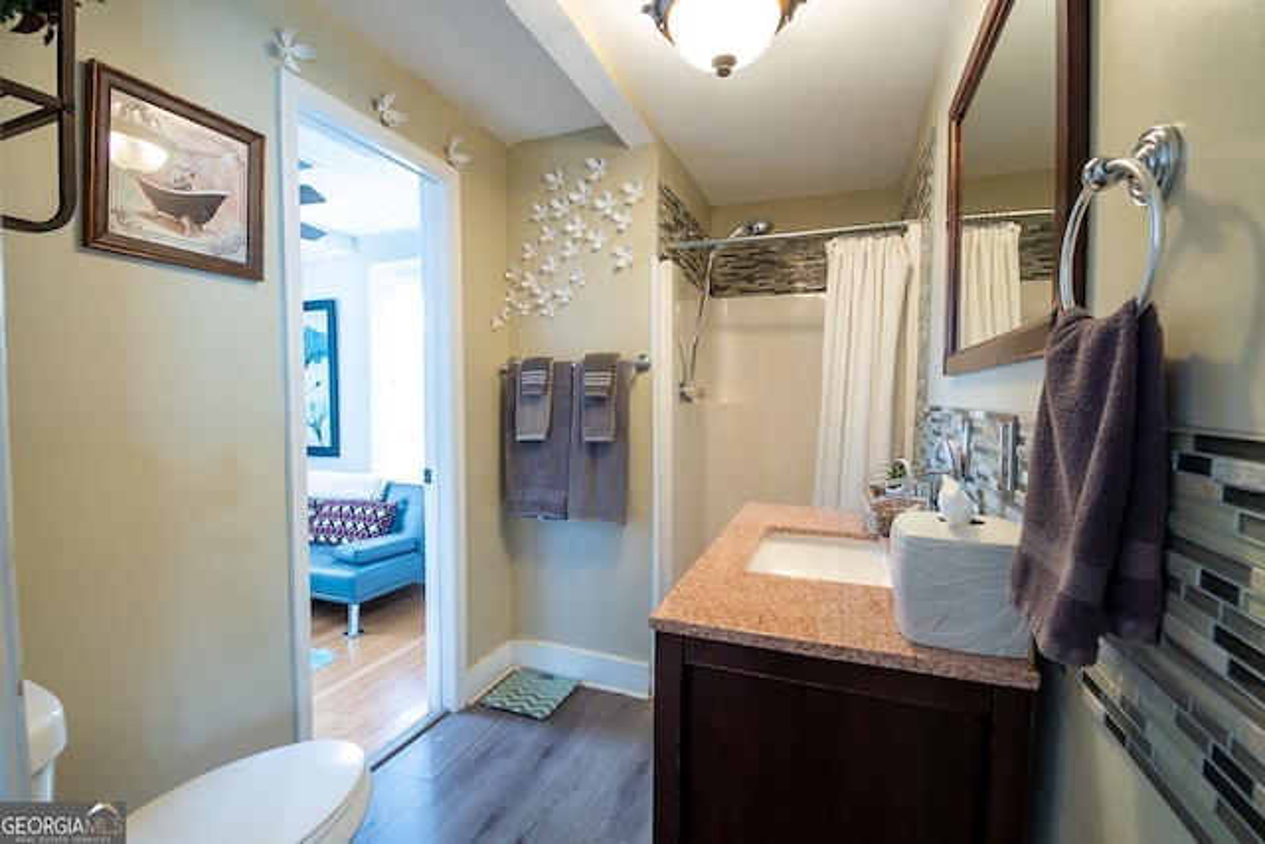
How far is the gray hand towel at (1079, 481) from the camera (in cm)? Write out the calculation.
Edge pixels: (1097, 316), (1081, 667)
Actual span ≈ 34.5 cm
Span in pixels = √((1097 - 1081)² + (667 - 316)²) = 351 px
Focal length ≈ 510 px
Distance = focal length × actual span / span in pixels = 510 × 34.5 / 351 = 50.1 cm
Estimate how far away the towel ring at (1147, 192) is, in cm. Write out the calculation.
Edge pixels: (1178, 127), (1138, 305)
Actual span ≈ 18.4 cm
Span in pixels = √((1178 - 1138)² + (305 - 127)²) = 182 px
Distance = focal length × actual span / span in pixels = 510 × 18.4 / 182 = 51.6 cm
